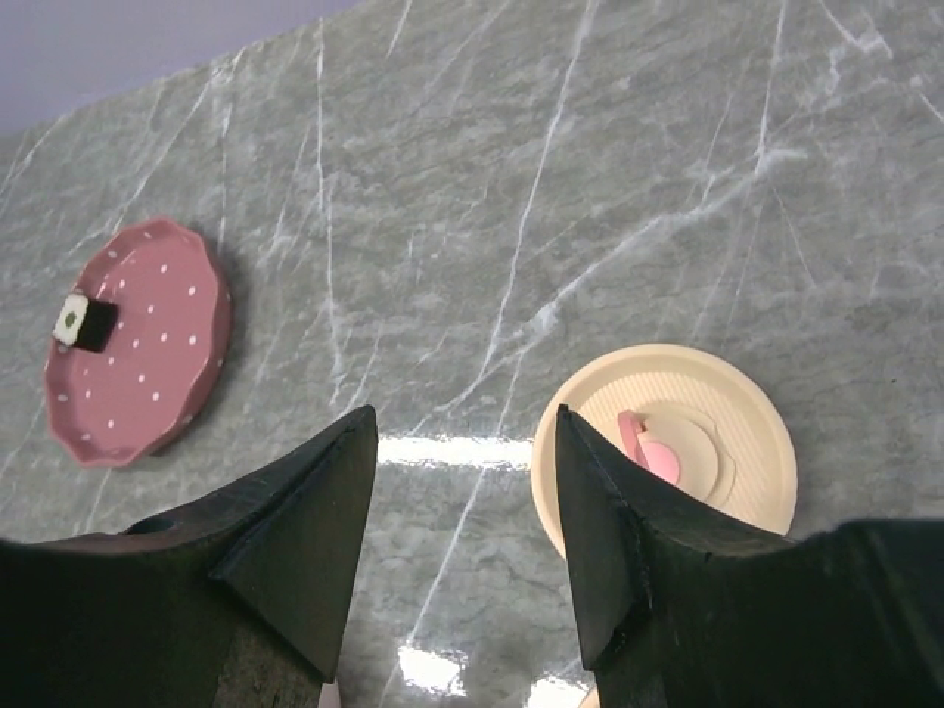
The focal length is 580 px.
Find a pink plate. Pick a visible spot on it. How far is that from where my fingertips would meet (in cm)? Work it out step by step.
Where the fingertips would meet: at (462, 423), depth: about 14.9 cm
Pink plate: at (120, 401), depth: about 44.3 cm
Ahead = object depth - fingertip depth = 44.3 - 14.9 = 29.4 cm
Right of the fingertips: about -27.5 cm
Down from the fingertips: about 2.1 cm
Straight-line distance = sqrt(ahead^2 + right^2 + down^2) = sqrt(29.4^2 + (-27.5)^2 + 2.1^2) = 40.3 cm
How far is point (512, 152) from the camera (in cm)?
35.4
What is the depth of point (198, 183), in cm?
48.2
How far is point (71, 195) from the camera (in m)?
0.567
